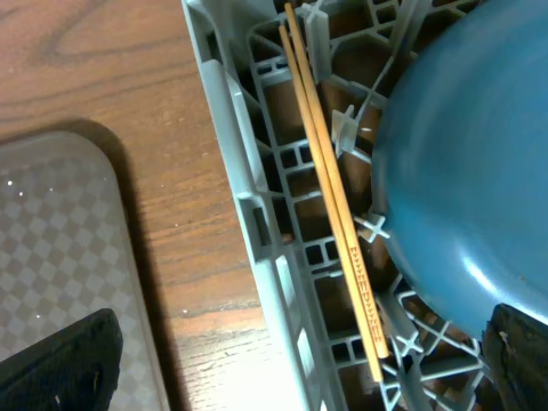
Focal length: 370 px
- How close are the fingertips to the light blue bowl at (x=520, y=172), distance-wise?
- 12.3 cm
